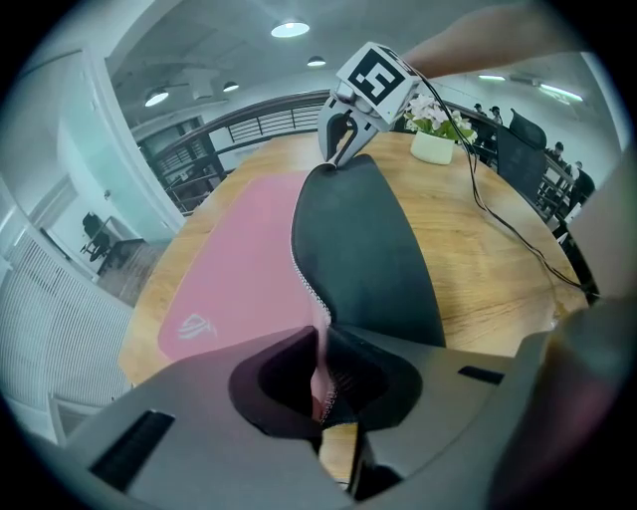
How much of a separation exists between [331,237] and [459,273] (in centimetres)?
16.7

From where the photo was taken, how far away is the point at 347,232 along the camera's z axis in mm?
150

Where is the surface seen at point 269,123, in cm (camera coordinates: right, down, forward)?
(-230.1, -582.4, 529.3)

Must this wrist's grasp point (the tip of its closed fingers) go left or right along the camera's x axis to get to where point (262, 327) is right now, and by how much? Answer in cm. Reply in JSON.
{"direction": "left", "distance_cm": 5.8}

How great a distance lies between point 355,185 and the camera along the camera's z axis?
190mm

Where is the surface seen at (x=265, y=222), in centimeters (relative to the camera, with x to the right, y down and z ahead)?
(-8.6, -4.7, 22.3)

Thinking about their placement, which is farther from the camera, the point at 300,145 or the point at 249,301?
the point at 300,145

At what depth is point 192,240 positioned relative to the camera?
225 millimetres

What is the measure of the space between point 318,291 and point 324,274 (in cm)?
1.6

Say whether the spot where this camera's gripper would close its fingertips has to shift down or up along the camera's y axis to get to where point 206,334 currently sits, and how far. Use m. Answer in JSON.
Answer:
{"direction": "down", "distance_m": 0.032}

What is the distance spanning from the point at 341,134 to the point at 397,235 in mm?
239

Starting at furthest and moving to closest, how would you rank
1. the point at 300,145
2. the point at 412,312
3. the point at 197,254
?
the point at 300,145 > the point at 197,254 > the point at 412,312

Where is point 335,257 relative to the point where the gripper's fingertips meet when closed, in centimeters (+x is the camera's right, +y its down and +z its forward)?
(0.6, -4.9, 2.8)

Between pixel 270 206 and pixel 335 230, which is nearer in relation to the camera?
pixel 335 230

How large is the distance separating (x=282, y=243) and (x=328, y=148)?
0.201m

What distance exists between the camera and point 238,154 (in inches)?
247.16

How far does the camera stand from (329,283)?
0.127m

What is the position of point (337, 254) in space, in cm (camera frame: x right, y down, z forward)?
(1.6, 0.2, 13.9)

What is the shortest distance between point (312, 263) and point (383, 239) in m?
0.076

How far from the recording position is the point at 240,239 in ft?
0.673

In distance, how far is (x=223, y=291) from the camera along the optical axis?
0.154m

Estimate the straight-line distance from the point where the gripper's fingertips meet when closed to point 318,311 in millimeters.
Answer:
14

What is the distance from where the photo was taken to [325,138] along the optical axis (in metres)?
0.233

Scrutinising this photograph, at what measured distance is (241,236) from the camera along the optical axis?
20.9 cm

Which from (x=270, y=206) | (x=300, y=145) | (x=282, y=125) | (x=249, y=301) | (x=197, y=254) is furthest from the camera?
(x=282, y=125)

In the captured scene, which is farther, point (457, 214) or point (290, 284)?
point (457, 214)

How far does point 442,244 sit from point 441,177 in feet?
0.836
